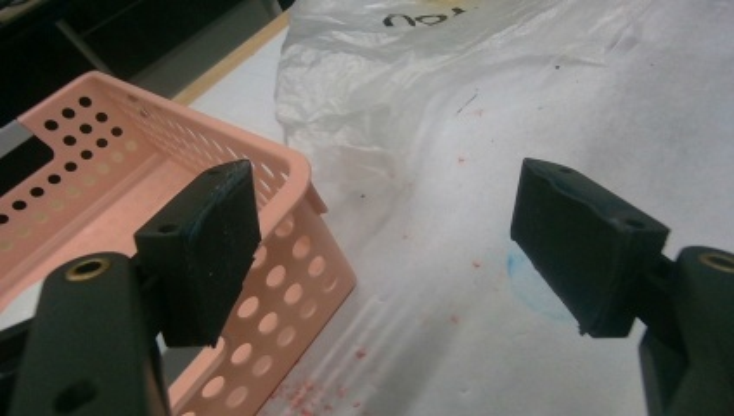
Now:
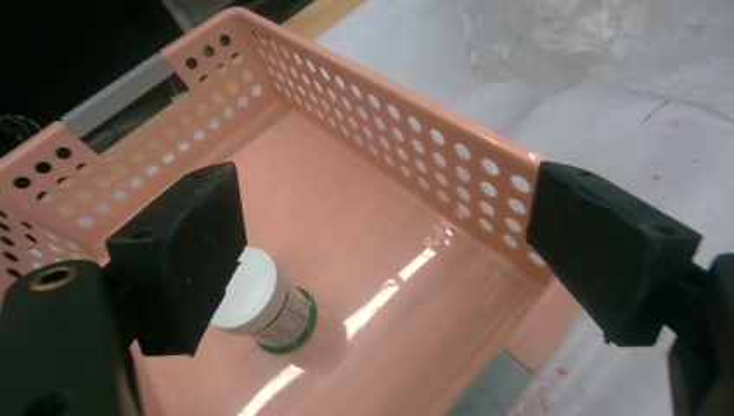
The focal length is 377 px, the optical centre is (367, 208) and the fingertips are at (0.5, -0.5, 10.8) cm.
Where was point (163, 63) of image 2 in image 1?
[19, 128]
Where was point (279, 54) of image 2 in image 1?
[142, 113]
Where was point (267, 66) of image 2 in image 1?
[135, 123]
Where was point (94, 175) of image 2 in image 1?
out of view
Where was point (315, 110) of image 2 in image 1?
[185, 160]
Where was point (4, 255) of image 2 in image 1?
out of view
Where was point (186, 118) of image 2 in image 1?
[54, 178]
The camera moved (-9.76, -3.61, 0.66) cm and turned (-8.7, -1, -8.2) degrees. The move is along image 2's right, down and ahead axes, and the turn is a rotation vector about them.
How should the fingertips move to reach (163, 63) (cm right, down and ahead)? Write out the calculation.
Match in image 1: (19, 128)
Lens distortion: small
Corrected for the turn = (19, 128) rotated by (8.7, 1, 8.2) degrees = (32, 16)
Shift in x = 32 - 163 = -131 px
Pixels from centre = 32 - 367 = -335 px
Depth = (focal length · move right - pixels from centre · move ahead) / shift = (377 · (-9.76) - (-335) · 0.66) / (-131) = (-3679.52 - (-221.1)) / (-131) = -3458.42 / (-131) = 26.4 cm
Right of the camera ≈ -14.4 cm
Down from the camera ≈ -10.3 cm
Offset = (right, down, depth) - fingertips = (-14.4, -10.3, 26.4) - (0.5, -0.5, 10.8) = (-14.9, -9.8, 15.6) cm
Between the fingers? no
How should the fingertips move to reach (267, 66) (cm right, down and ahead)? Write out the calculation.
Match in image 1: (135, 123)
Lens distortion: small
Corrected for the turn = (135, 123) rotated by (8.7, 1, 8.2) degrees = (151, 28)
Shift in x = 151 - 267 = -116 px
Pixels from centre = 151 - 367 = -216 px
Depth = (focal length · move right - pixels from centre · move ahead) / shift = (377 · (-9.76) - (-216) · 0.66) / (-116) = (-3679.52 - (-142.56)) / (-116) = -3536.96 / (-116) = 30.5 cm
Right of the camera ≈ -8.2 cm
Down from the camera ≈ -11.6 cm
Offset = (right, down, depth) - fingertips = (-8.2, -11.6, 30.5) - (0.5, -0.5, 10.8) = (-8.7, -11.1, 19.7) cm
Between the fingers? no
